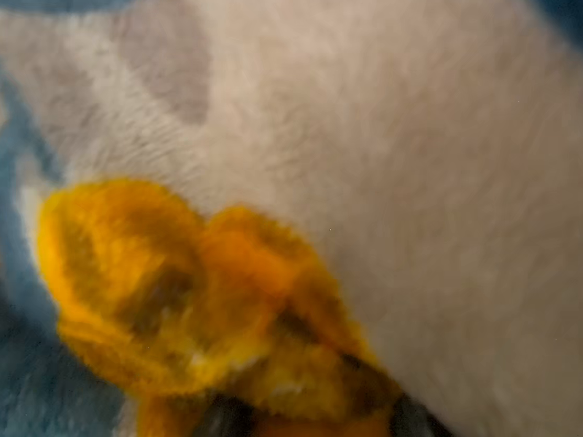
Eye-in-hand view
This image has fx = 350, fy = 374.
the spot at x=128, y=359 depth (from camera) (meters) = 0.095
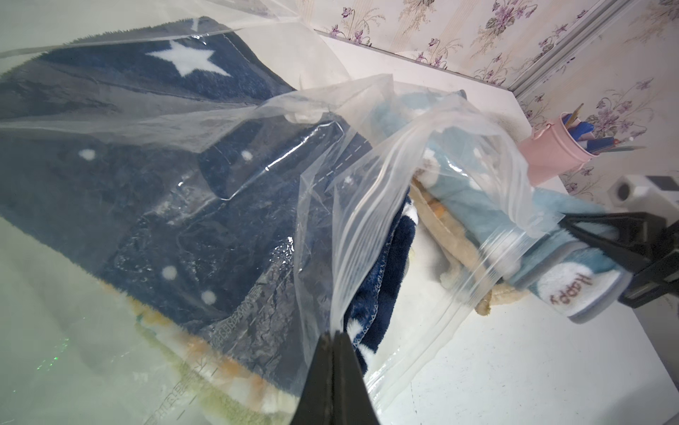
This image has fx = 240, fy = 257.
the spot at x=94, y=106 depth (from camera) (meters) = 0.189
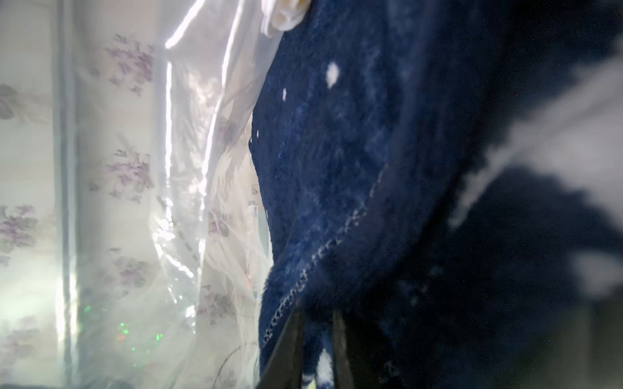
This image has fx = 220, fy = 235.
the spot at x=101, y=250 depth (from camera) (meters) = 0.479
